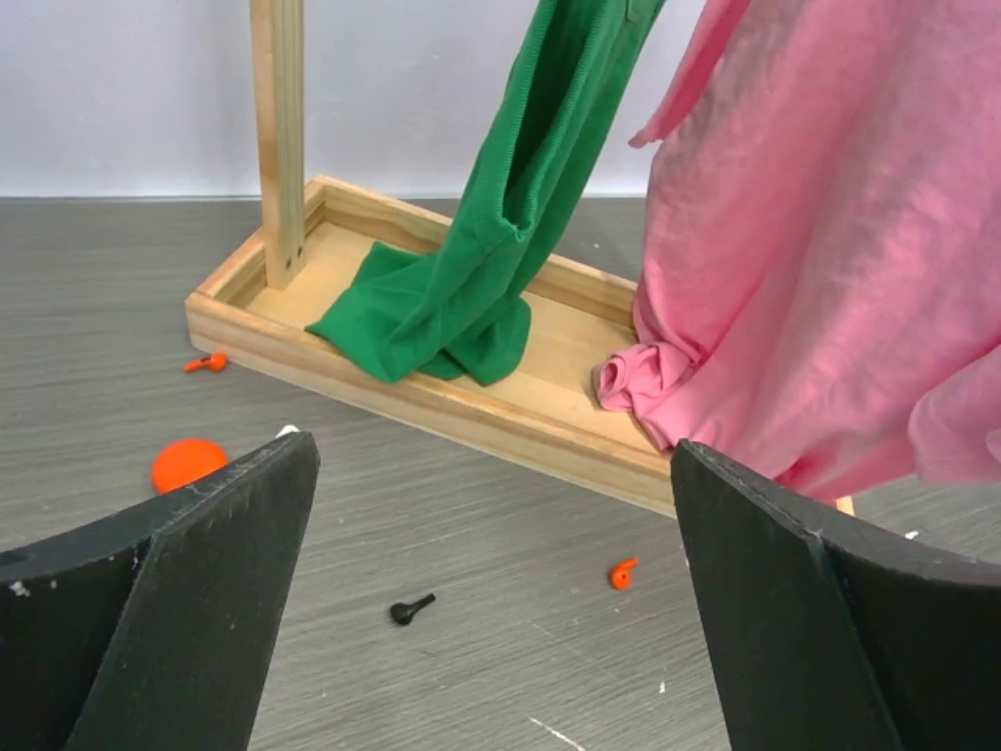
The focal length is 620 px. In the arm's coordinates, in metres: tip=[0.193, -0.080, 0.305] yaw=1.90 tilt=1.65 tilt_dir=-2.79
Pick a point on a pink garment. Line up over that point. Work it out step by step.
Pink garment: pixel (818, 301)
Spot straight below the gripper: (386, 750)
Gap right in the image ~ 0.242 m
Gap up in the image ~ 0.234 m
Image right, in the arm's axes = (cos(yaw), sin(yaw)) = (cos(1.90), sin(1.90)) = (-0.323, 0.946)
Image up, in the arm's axes = (-sin(yaw), cos(yaw)) = (-0.946, -0.323)
Move = gap right * image right + gap up * image up = 0.242 * (-0.323, 0.946) + 0.234 * (-0.946, -0.323) = (-0.300, 0.153) m
Target = tip + move = (0.193, -0.080) + (-0.300, 0.153) = (-0.107, 0.073) m
Distance to move = sqrt((-0.300)**2 + 0.153**2) = 0.337 m
Already lined up (within 0.02 m)? 0.337 >= 0.02, so no
